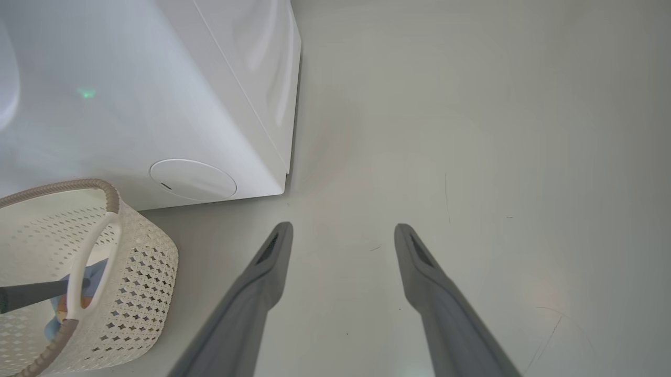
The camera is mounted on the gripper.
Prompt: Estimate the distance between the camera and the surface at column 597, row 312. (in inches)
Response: 10 inches

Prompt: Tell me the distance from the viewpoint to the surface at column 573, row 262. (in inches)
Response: 11 inches

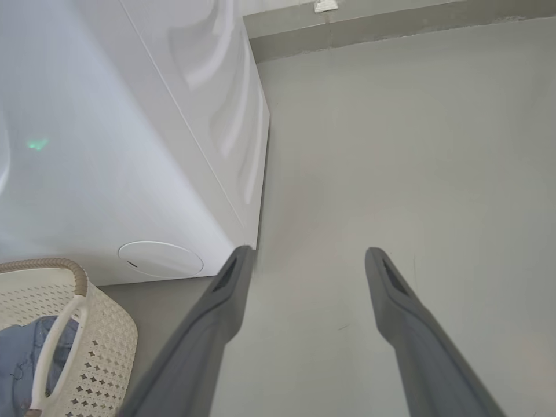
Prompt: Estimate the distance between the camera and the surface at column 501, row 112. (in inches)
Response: 19 inches

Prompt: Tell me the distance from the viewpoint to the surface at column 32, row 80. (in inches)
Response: 8 inches

